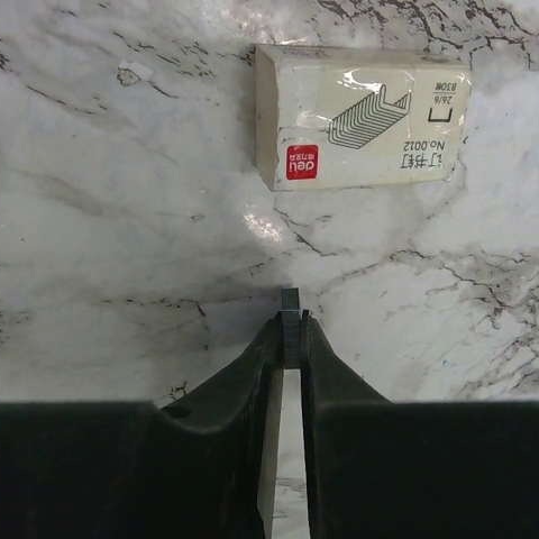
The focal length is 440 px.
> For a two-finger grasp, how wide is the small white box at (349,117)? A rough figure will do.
3 cm.
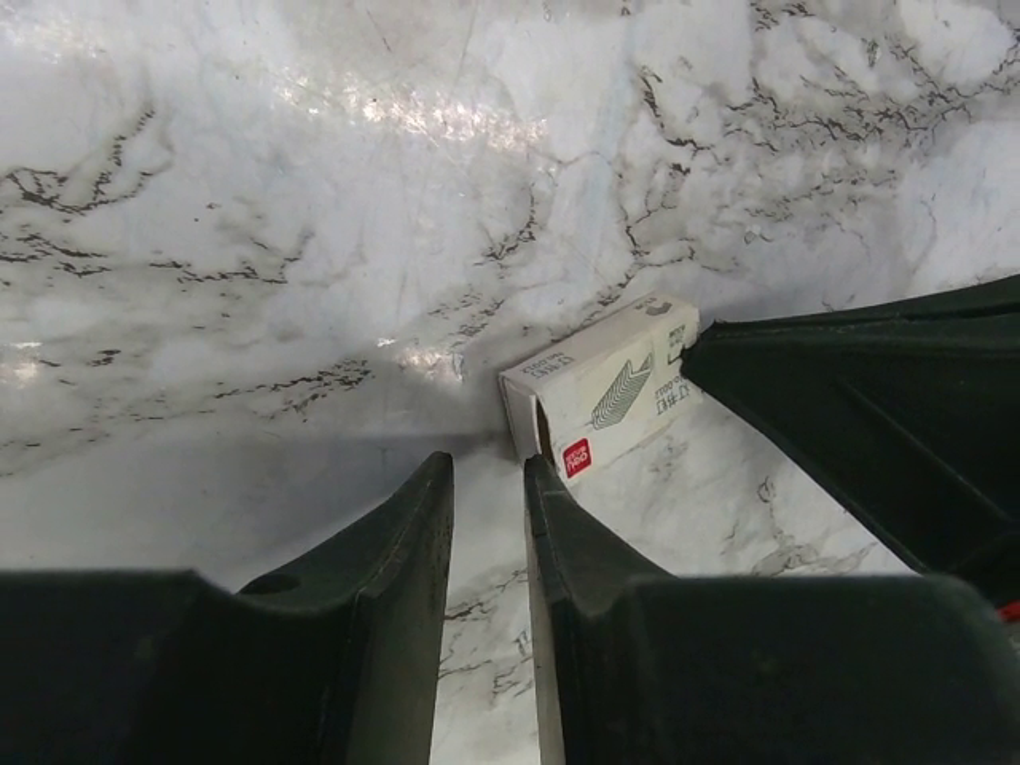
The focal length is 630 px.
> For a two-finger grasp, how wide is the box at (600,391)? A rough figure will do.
3 cm.
